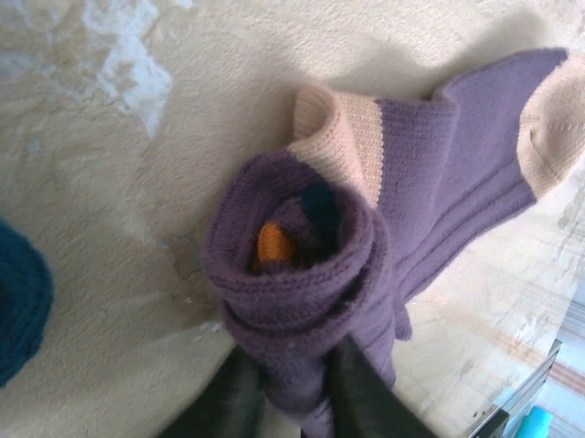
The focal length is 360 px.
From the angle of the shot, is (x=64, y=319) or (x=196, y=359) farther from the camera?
(x=196, y=359)

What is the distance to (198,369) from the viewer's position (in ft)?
0.345

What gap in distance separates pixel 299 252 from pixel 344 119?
0.035 m

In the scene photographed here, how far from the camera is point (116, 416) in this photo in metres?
0.093

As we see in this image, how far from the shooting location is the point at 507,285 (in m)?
0.272

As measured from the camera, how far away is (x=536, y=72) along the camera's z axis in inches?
5.97

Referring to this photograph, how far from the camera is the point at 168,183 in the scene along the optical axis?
8.1cm

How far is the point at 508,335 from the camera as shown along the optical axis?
32.7 centimetres

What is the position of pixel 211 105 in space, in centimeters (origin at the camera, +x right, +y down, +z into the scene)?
(-1.8, -2.6, 8.1)

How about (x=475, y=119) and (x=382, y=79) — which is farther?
(x=475, y=119)

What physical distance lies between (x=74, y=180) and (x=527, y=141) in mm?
187

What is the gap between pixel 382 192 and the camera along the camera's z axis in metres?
0.110

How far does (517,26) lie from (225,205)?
0.513 ft

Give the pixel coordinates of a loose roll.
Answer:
(292,265)

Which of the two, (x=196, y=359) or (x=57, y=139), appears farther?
(x=196, y=359)

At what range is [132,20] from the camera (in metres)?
0.066

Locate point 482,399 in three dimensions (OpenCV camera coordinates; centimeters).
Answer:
(19.2, 18.1, 34.9)

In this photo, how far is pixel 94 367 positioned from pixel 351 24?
111 millimetres
